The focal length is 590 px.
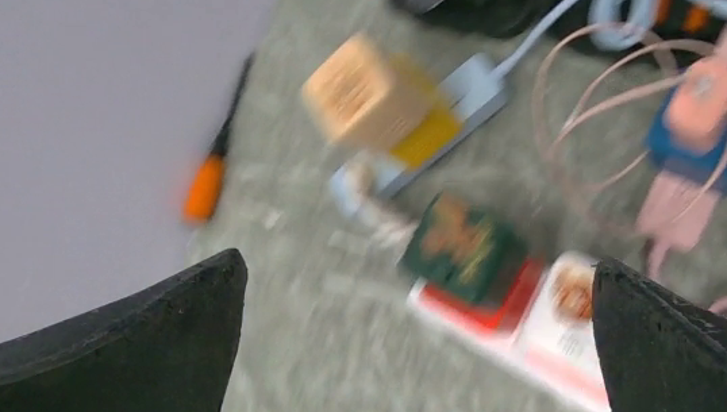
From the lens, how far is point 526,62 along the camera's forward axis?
49.5 cm

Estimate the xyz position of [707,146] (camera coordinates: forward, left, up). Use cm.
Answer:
(32.5, -20.6, 3.6)

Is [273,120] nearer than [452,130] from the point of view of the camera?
No

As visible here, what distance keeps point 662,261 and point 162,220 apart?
0.460 m

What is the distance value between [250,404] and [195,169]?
238mm

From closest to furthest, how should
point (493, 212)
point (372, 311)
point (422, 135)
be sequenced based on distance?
point (422, 135) < point (493, 212) < point (372, 311)

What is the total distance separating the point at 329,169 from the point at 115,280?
221 millimetres

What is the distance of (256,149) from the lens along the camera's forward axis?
617mm

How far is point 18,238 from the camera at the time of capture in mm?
487

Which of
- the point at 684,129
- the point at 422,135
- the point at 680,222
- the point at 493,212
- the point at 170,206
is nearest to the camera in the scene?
the point at 684,129

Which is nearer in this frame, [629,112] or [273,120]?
[629,112]

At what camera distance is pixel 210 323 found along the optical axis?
0.131 m

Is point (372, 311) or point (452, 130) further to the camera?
point (372, 311)

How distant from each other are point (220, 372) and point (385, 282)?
15.22 inches

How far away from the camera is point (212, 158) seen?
62.0 cm

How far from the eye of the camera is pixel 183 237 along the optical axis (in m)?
0.629

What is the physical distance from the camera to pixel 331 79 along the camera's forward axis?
0.395 meters

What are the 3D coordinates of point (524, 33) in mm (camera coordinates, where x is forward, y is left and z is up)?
(497, -142, 152)

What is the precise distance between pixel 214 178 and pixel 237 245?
7.2cm

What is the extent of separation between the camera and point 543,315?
1.008 feet

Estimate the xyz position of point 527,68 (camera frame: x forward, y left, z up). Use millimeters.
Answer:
(494, -143, 120)

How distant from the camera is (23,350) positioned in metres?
0.090

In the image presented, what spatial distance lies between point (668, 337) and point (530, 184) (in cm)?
39.3
